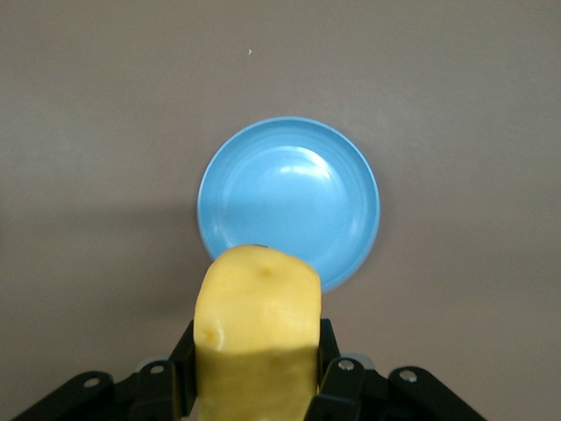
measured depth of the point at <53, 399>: 9.8 centimeters
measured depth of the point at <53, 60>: 37.4 centimeters
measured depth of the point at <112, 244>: 39.6 centimeters
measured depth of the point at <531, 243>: 39.0 centimeters
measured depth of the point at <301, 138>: 37.2 centimeters
